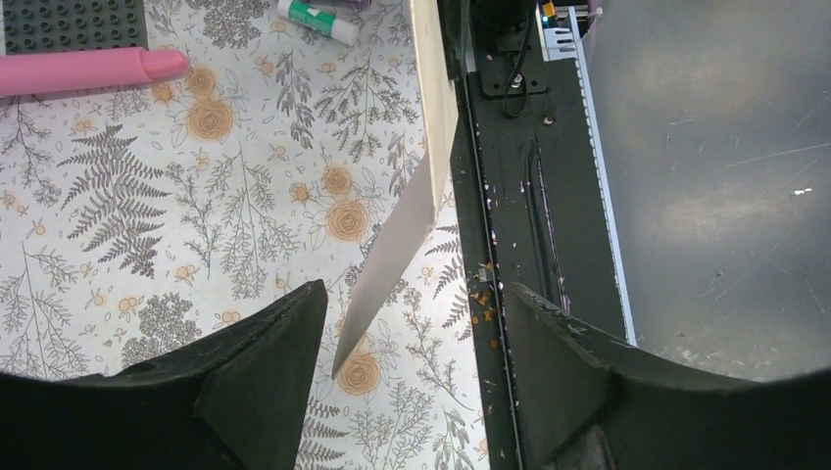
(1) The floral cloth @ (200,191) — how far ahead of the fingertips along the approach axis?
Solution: Approximately 21.7 centimeters
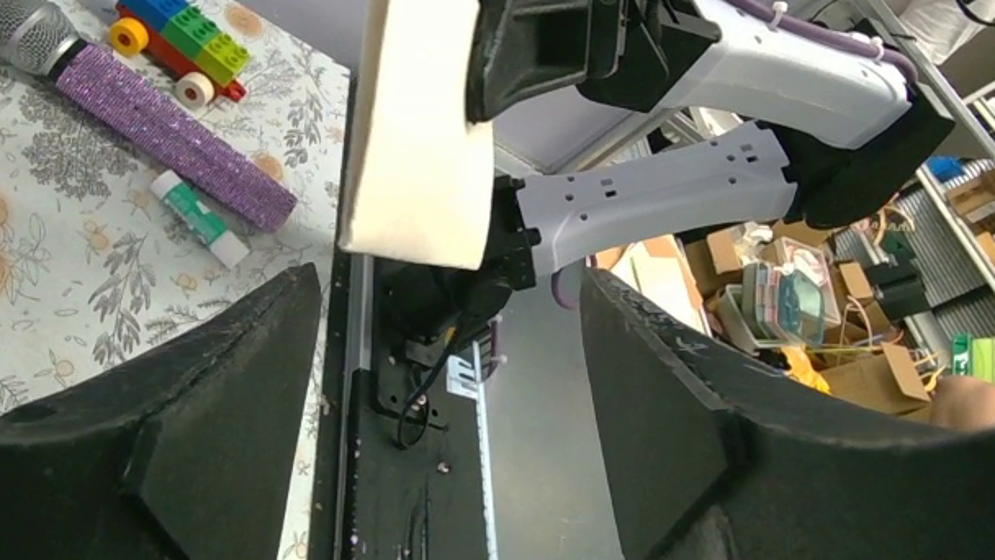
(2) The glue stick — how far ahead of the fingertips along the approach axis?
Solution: Approximately 23.9 centimeters
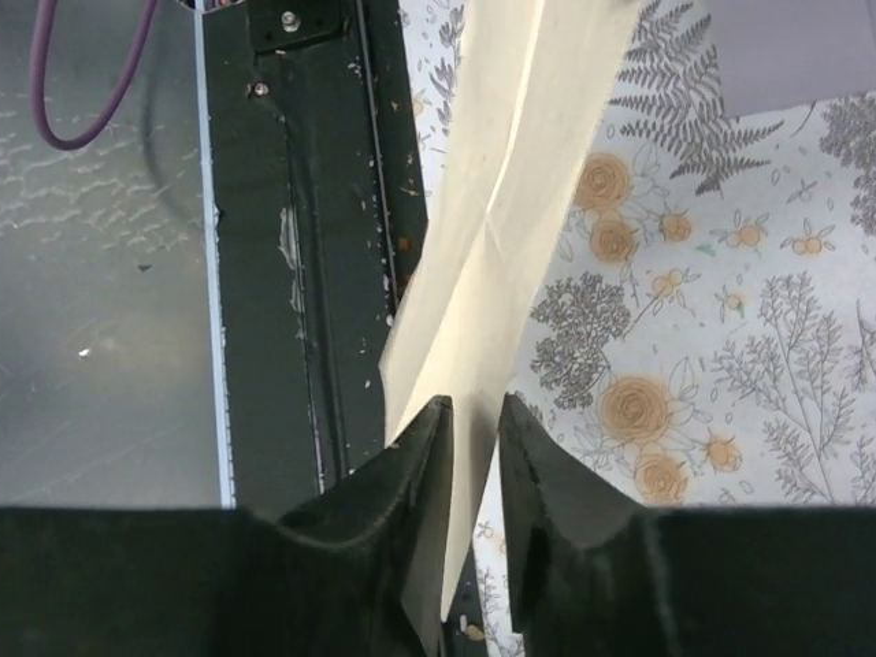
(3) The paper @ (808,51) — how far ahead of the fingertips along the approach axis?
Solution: Approximately 28.7 centimeters
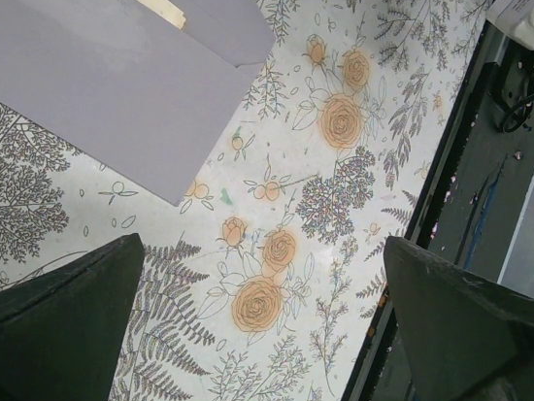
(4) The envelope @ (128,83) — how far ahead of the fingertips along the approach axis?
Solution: Approximately 11.7 centimeters
